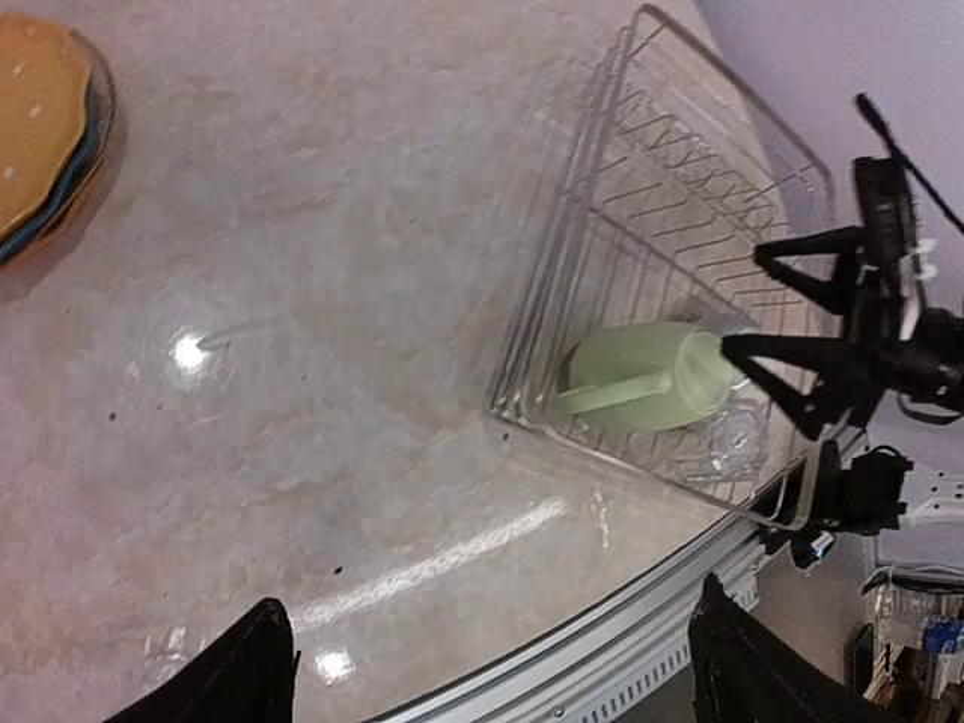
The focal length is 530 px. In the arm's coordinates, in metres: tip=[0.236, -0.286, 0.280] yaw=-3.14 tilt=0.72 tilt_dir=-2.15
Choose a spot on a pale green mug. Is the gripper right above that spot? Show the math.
Pale green mug: pixel (651, 375)
Going straight down, the gripper lands at: (312, 488)
Offset right in the picture ≈ 0.192 m
Offset up in the picture ≈ 0.070 m
Picture right, in the arm's axes = (cos(yaw), sin(yaw)) = (cos(-3.14), sin(-3.14)) = (-1.000, -0.002)
Picture up, in the arm's axes = (-sin(yaw), cos(yaw)) = (0.002, -1.000)
Move = offset right × picture right + offset up × picture up = 0.192 × (-1.000, -0.002) + 0.070 × (0.002, -1.000) = (-0.192, -0.070) m
Goal = tip + move = (0.236, -0.286) + (-0.192, -0.070) = (0.044, -0.356) m
Distance to move = √((-0.192)² + (-0.070)²) = 0.204 m
Lined up (within 0.02 m)? 0.204 ≥ 0.02, so no
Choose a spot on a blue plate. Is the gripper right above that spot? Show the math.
Blue plate: pixel (85, 151)
Going straight down, the gripper lands at: (312, 488)
Offset right in the picture ≈ -0.168 m
Offset up in the picture ≈ 0.205 m
Picture right, in the arm's axes = (cos(yaw), sin(yaw)) = (cos(-3.14), sin(-3.14)) = (-1.000, -0.002)
Picture up, in the arm's axes = (-sin(yaw), cos(yaw)) = (0.002, -1.000)
Move = offset right × picture right + offset up × picture up = -0.168 × (-1.000, -0.002) + 0.205 × (0.002, -1.000) = (0.168, -0.205) m
Goal = tip + move = (0.236, -0.286) + (0.168, -0.205) = (0.404, -0.491) m
Distance to move = √(0.168² + (-0.205)²) = 0.265 m
Lined up (within 0.02 m)? 0.265 ≥ 0.02, so no
